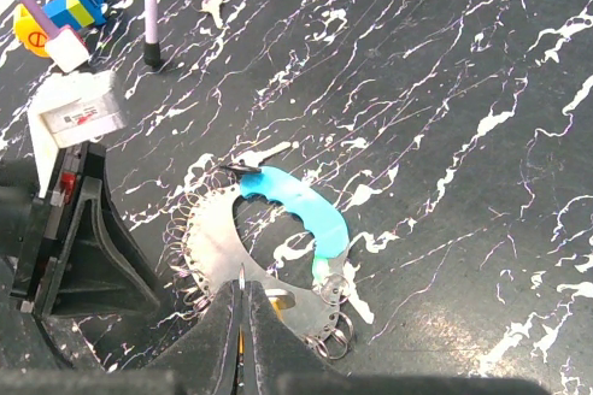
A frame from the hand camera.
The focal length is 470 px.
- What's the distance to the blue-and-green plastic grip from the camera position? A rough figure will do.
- 40 cm
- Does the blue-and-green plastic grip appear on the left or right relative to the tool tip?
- right
